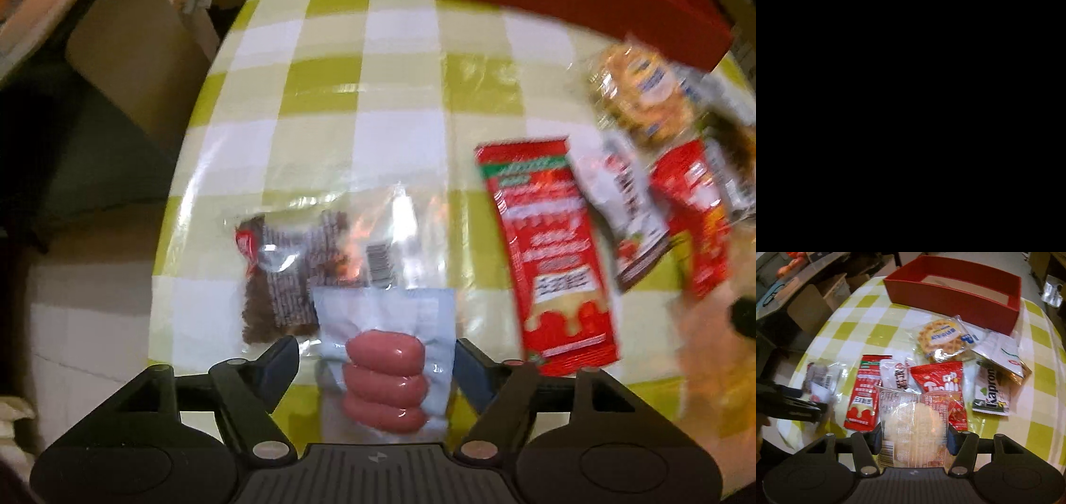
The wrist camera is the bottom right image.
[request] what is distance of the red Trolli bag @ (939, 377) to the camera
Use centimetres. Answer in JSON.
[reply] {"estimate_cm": 22.7}
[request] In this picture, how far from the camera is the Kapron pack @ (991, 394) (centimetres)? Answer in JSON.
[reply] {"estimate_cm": 19.8}
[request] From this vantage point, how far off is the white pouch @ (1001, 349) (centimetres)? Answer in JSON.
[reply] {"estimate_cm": 18.2}
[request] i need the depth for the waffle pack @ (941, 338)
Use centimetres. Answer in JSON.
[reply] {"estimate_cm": 24.3}
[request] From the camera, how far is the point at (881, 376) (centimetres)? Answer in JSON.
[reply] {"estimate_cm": 24.7}
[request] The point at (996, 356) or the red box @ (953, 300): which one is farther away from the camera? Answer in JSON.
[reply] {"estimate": "red box @ (953, 300)"}
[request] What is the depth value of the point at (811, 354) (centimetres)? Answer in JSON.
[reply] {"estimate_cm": 33.8}
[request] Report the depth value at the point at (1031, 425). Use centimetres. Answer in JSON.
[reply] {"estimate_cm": 17.7}
